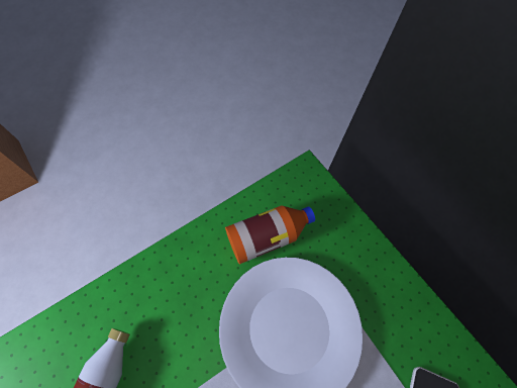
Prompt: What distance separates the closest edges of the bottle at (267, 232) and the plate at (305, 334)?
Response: 1.2 cm

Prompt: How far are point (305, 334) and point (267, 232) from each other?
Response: 18.2 cm

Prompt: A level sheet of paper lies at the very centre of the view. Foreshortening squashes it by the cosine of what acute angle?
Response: 25°

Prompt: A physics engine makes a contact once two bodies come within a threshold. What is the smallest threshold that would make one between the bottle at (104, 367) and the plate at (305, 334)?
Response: 14.0 cm

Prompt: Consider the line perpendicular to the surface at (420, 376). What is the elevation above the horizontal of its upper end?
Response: 89°

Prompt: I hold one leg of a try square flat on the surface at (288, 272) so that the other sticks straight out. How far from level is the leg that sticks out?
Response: 69°

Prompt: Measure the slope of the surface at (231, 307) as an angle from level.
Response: 21°

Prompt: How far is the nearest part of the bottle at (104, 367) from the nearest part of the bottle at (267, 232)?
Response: 20.5 cm

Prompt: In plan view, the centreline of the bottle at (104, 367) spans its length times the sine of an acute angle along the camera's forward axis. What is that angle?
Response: 72°

